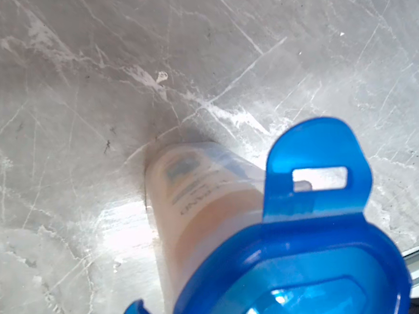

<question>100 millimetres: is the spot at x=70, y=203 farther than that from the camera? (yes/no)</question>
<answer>yes</answer>
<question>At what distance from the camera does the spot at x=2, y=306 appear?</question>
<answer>about 212 millimetres</answer>
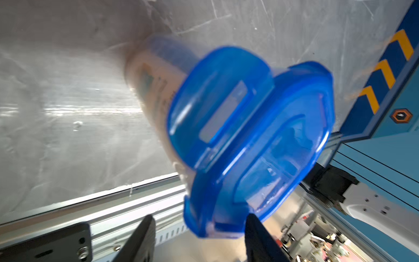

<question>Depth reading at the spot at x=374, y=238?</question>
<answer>about 660 millimetres</answer>
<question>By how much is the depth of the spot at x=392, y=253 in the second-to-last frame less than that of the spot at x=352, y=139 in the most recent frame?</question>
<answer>596 millimetres</answer>
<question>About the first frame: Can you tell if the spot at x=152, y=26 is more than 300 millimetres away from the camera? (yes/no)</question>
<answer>no</answer>
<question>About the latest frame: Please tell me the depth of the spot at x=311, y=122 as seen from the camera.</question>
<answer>about 89 millimetres</answer>
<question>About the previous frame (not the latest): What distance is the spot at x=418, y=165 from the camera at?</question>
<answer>about 288 millimetres</answer>
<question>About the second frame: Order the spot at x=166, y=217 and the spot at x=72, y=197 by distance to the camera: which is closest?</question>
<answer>the spot at x=72, y=197</answer>
